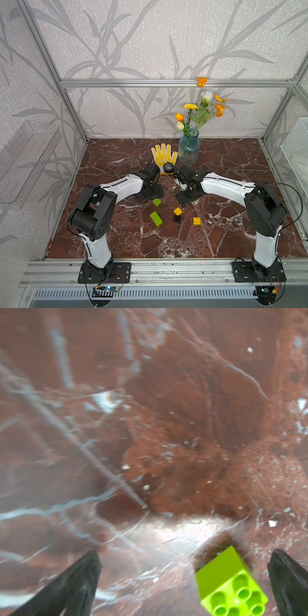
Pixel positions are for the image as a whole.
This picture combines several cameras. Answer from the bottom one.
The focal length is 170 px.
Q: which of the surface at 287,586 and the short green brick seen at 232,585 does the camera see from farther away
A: the short green brick seen at 232,585
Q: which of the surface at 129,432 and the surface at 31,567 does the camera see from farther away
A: the surface at 31,567
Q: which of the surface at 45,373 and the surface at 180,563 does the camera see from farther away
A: the surface at 180,563
